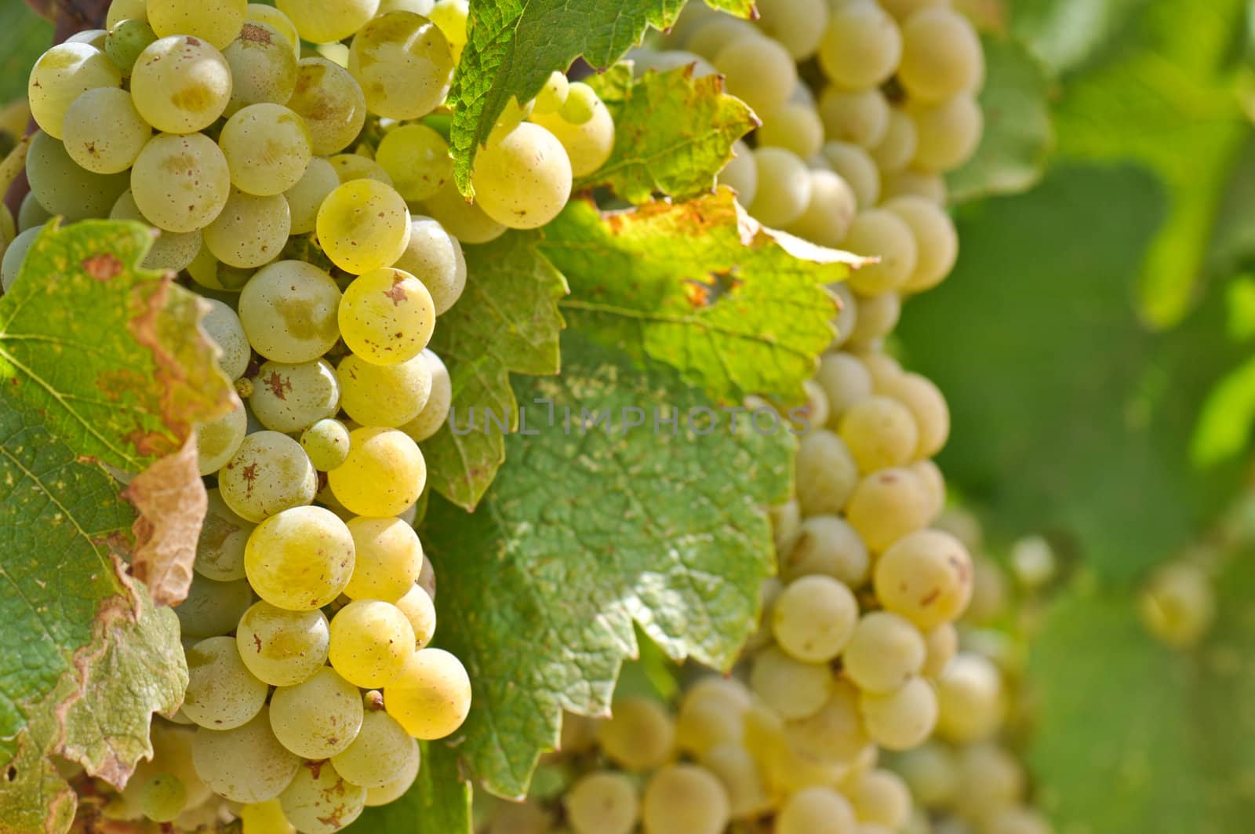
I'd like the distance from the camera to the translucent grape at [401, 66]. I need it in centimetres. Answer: 25 cm or so.
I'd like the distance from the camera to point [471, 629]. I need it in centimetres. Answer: 29 cm or so.
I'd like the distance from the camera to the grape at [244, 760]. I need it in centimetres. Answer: 24 cm or so.
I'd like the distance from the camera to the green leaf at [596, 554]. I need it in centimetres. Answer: 30 cm or so.
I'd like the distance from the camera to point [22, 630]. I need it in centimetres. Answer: 23 cm or so.
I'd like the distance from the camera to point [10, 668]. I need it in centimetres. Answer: 23 cm or so.
